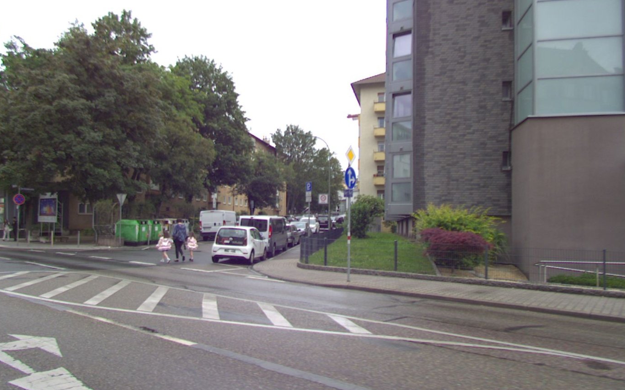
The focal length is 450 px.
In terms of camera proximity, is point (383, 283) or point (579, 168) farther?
point (579, 168)

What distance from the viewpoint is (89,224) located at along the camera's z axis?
43715mm

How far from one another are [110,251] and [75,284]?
15359 mm

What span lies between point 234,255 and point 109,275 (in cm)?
519

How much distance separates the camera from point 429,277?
13018 mm

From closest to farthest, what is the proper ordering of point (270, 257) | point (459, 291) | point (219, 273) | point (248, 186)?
point (459, 291) → point (219, 273) → point (270, 257) → point (248, 186)

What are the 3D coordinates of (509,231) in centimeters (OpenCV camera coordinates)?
(728, 134, 1770)

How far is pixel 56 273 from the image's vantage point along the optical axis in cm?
1255

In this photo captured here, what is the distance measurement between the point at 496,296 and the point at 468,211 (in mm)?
4462

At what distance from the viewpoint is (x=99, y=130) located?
2652cm

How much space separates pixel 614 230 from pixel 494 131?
199 inches

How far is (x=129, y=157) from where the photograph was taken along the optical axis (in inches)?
1061

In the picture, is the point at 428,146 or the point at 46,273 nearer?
the point at 46,273

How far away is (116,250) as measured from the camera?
25.1 meters

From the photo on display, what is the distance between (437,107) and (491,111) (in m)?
1.95

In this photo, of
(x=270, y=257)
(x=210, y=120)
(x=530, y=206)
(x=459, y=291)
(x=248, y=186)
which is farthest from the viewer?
(x=248, y=186)

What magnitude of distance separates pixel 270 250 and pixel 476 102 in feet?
35.2

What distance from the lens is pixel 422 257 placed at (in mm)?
15428

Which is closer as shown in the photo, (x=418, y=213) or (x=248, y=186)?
(x=418, y=213)

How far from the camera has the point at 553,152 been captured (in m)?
15.7

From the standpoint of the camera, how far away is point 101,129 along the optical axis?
26839 mm

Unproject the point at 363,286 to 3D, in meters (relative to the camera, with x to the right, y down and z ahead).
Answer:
(1.28, 2.27, 11.73)

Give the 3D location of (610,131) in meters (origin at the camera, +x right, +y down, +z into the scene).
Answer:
(9.35, -1.94, 15.48)
